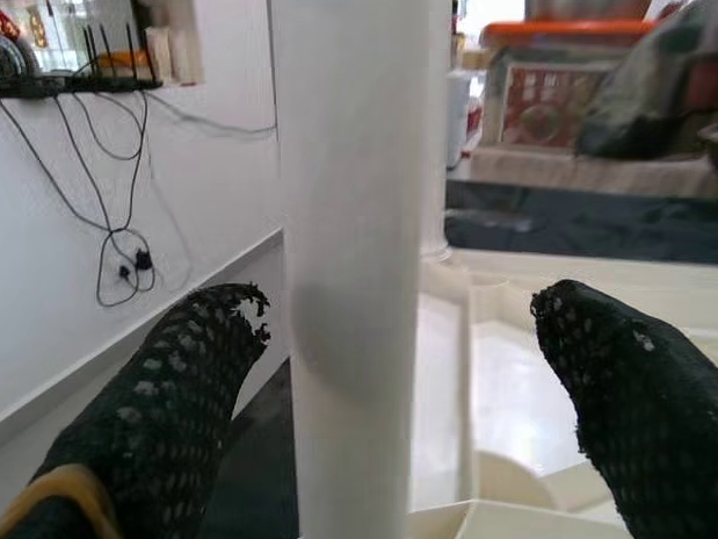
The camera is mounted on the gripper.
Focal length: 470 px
> Depth-wise, which is further back, point (191, 496) or point (587, 26)?
[A] point (587, 26)
[B] point (191, 496)
[A] point (587, 26)
> Depth-wise, which is further back, point (628, 353) or point (319, 156)?
[A] point (628, 353)
[B] point (319, 156)
[B] point (319, 156)
> How far is point (550, 309) from me, looking through this camera?
[A] 998 mm
[B] 95 mm
[C] 208 mm
[D] 456 mm
[B] 95 mm
